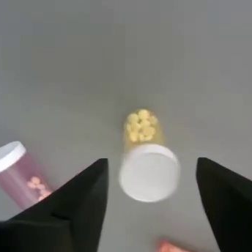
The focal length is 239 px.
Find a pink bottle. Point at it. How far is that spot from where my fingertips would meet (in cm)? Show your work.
Where the fingertips would meet: pixel (158, 170), depth ~ 10.9 cm
Pink bottle: pixel (17, 170), depth ~ 14.6 cm
Ahead = object depth - fingertip depth = 14.6 - 10.9 = 3.7 cm
Right of the fingertips ~ -8.3 cm
Down from the fingertips ~ 0.7 cm
Distance = sqrt(ahead**2 + right**2 + down**2) = sqrt(3.7**2 + (-8.3)**2 + 0.7**2) = 9.1 cm
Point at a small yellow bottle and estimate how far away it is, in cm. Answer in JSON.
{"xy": [146, 155], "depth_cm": 8.8}
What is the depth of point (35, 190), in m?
0.16
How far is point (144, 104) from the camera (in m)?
0.15
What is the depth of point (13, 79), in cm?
14.7
